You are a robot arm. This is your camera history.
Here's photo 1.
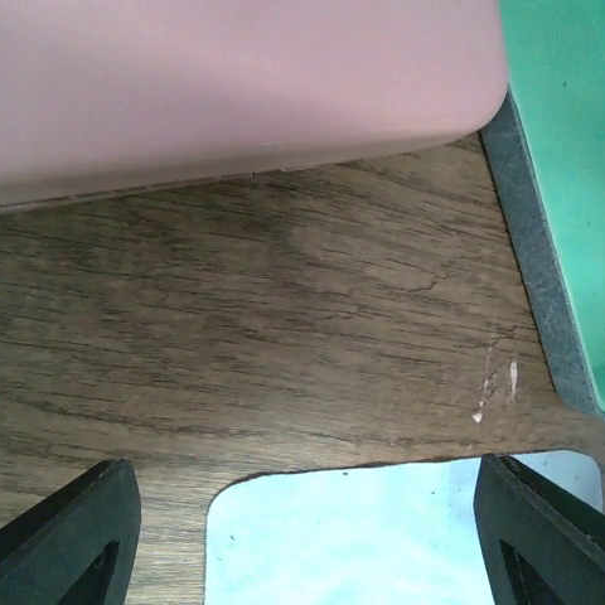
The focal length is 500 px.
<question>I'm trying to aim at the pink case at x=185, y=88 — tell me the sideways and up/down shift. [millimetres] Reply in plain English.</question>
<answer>Adjust 23 mm to the left and 70 mm up.</answer>
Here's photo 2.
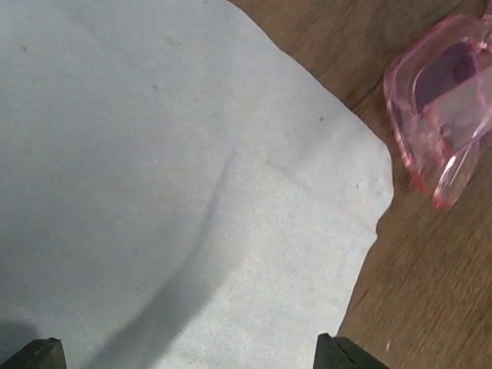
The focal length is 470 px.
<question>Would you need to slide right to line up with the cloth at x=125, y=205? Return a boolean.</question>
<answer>False</answer>
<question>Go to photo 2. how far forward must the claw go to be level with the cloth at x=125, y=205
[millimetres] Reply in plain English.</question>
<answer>Around 22 mm to go.</answer>
